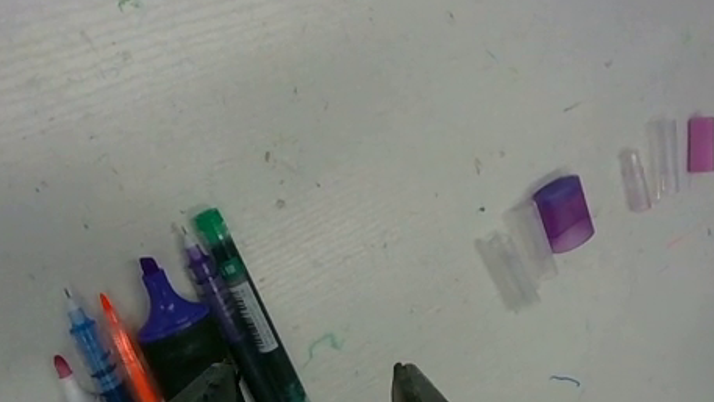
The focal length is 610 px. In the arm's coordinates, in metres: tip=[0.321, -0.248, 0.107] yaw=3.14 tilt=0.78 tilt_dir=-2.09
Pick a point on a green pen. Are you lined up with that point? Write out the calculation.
Green pen: at (210, 221)
Where the gripper would land if it went straight down: (226, 299)
Error right in the image ~ -0.005 m
Error up in the image ~ 0.029 m
Image right, in the arm's axes = (cos(yaw), sin(yaw)) = (cos(3.14), sin(3.14)) = (-1.000, 0.002)
Image up, in the arm's axes = (-sin(yaw), cos(yaw)) = (-0.002, -1.000)
Move = error right * image right + error up * image up = -0.005 * (-1.000, 0.002) + 0.029 * (-0.002, -1.000) = (0.005, -0.029) m
Goal = tip + move = (0.321, -0.248) + (0.005, -0.029) = (0.326, -0.277) m
Distance to move = sqrt(0.005**2 + (-0.029)**2) = 0.029 m
Lined up (within 0.02 m)? 0.029 >= 0.02, so no
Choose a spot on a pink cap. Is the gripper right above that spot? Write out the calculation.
Pink cap: at (699, 125)
Where the gripper would land if it went straight down: (226, 299)
Error right in the image ~ 0.273 m
Error up in the image ~ 0.071 m
Image right, in the arm's axes = (cos(yaw), sin(yaw)) = (cos(3.14), sin(3.14)) = (-1.000, 0.002)
Image up, in the arm's axes = (-sin(yaw), cos(yaw)) = (-0.002, -1.000)
Move = error right * image right + error up * image up = 0.273 * (-1.000, 0.002) + 0.071 * (-0.002, -1.000) = (-0.273, -0.070) m
Goal = tip + move = (0.321, -0.248) + (-0.273, -0.070) = (0.048, -0.318) m
Distance to move = sqrt((-0.273)**2 + (-0.070)**2) = 0.282 m
Lined up (within 0.02 m)? 0.282 >= 0.02, so no
